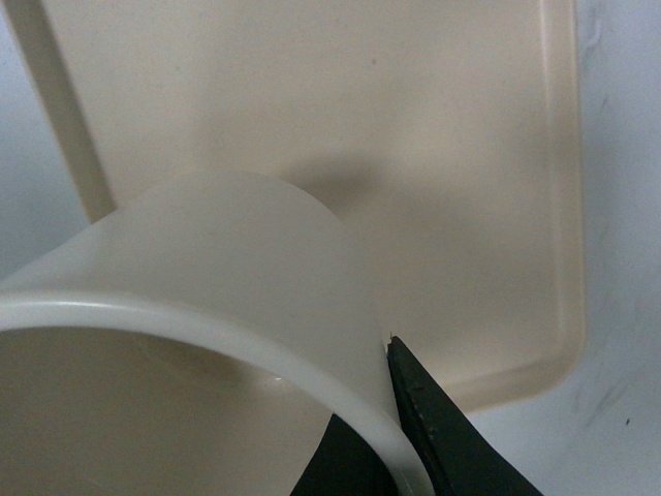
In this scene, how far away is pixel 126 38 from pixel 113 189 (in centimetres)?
6.5

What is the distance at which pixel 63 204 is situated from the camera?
186 millimetres

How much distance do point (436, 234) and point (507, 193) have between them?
0.04 m

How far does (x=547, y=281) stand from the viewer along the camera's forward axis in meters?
0.22

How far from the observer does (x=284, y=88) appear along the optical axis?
0.18 m

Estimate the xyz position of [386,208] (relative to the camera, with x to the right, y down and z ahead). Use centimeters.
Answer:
(2.7, -2.2, 20.2)

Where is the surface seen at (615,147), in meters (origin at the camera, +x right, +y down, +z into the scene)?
(0.145, -0.054, 0.208)

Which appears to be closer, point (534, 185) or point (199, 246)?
point (199, 246)

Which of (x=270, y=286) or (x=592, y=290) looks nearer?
(x=270, y=286)

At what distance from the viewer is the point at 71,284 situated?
0.06 meters

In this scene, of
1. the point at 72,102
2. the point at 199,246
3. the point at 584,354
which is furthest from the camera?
the point at 584,354

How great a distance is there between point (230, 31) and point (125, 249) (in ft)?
0.46

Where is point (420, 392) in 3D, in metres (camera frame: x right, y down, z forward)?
(0.017, 0.026, 0.077)

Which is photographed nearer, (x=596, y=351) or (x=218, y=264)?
(x=218, y=264)

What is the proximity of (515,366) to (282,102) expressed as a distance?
19.0 centimetres

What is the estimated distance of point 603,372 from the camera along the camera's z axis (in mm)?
242

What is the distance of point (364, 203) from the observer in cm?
20.0

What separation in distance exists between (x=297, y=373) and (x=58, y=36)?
189 mm

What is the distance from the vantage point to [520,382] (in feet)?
0.77

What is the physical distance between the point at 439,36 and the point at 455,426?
17.5 cm

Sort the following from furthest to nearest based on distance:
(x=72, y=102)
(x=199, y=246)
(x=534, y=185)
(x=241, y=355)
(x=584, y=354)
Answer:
(x=584, y=354), (x=534, y=185), (x=72, y=102), (x=199, y=246), (x=241, y=355)

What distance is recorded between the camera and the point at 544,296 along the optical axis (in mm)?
224

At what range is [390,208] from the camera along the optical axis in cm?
20.2
